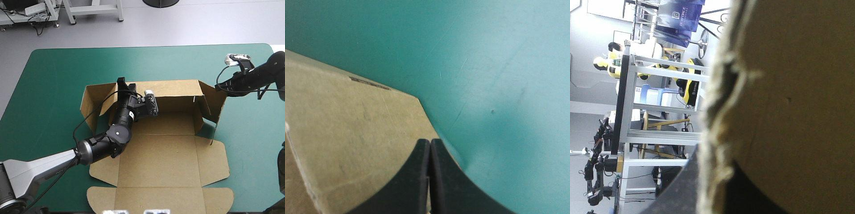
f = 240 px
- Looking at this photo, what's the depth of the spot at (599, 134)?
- 2.21 m.
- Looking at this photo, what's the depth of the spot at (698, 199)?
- 0.07 m.
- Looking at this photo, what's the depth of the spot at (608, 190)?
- 2.11 m.
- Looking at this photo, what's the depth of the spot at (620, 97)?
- 1.79 m.
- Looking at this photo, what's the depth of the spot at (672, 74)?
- 1.99 m.
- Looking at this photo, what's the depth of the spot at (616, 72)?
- 3.18 m.
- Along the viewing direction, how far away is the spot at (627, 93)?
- 1.81 m.
